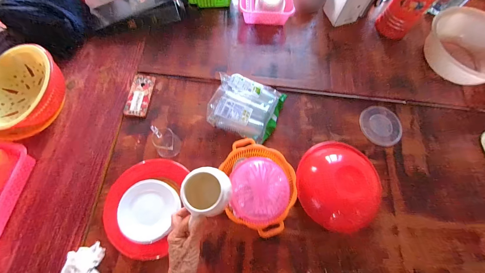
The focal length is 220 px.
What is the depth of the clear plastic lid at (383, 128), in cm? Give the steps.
Edge pixels: (359, 126), (402, 126)
Real size ≈ 14.8 cm
Size in the image = 402 - 359 = 43 px
Depth = focal length × real size / size in the image = 220 × 14.8 / 43 = 75.7 cm
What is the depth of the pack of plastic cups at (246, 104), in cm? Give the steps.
Edge pixels: (209, 101), (275, 127)
Real size ≈ 23.8 cm
Size in the image = √((275 - 209)² + (127 - 101)²) = 71 px
Depth = focal length × real size / size in the image = 220 × 23.8 / 71 = 73.7 cm
